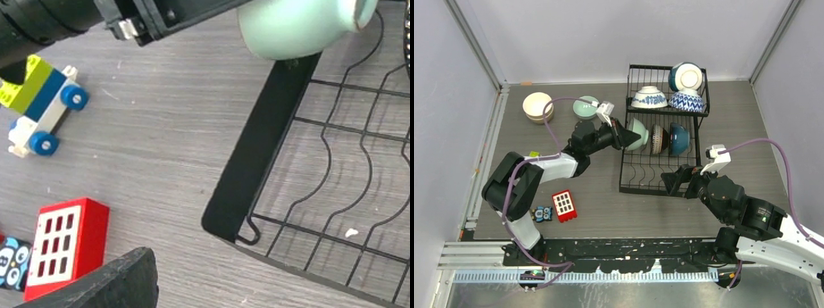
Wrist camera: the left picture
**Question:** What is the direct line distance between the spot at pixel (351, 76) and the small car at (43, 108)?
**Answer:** about 14.2 inches

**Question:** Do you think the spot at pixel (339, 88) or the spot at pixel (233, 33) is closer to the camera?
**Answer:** the spot at pixel (339, 88)

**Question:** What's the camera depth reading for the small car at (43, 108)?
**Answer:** about 24.1 inches

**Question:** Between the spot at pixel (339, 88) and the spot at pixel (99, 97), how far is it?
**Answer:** about 12.0 inches

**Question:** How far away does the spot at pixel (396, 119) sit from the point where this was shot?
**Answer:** about 14.9 inches

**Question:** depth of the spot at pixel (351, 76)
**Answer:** about 16.6 inches

